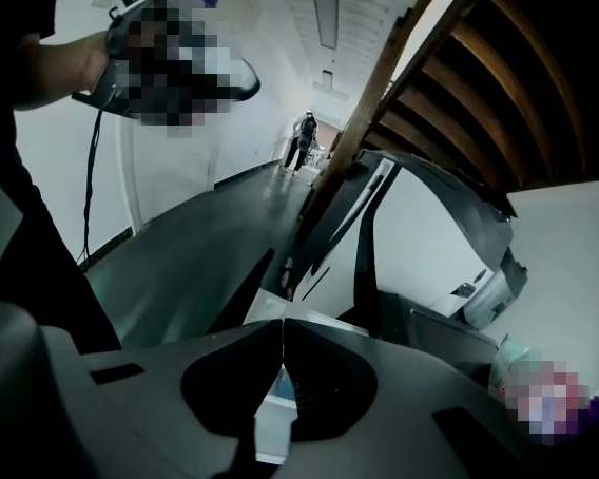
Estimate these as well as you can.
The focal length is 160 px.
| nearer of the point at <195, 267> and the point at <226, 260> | point at <195, 267> |
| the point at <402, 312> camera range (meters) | 0.177 |
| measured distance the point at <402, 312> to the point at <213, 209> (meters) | 1.885 |
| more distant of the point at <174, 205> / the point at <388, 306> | point at <174, 205> |
